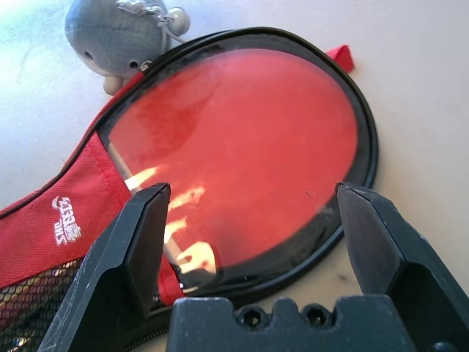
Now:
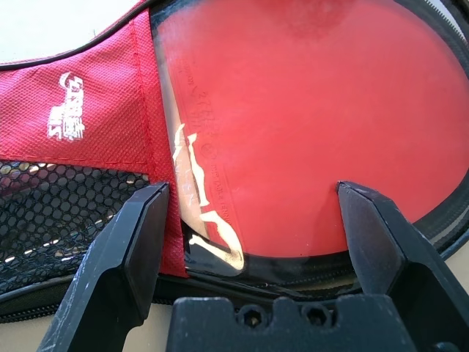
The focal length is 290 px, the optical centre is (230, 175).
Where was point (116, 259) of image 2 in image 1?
on the gripper
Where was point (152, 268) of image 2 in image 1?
on the gripper
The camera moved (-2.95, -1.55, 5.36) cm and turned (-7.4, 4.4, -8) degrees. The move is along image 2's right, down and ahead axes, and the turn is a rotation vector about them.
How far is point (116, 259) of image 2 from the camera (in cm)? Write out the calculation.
Match in image 1: it moves with the camera, so can't triangulate
Depth by eye ≈ 7.7 cm
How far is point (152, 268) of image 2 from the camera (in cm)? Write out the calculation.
Match in image 1: it moves with the camera, so can't triangulate
Depth by eye ≈ 9.7 cm
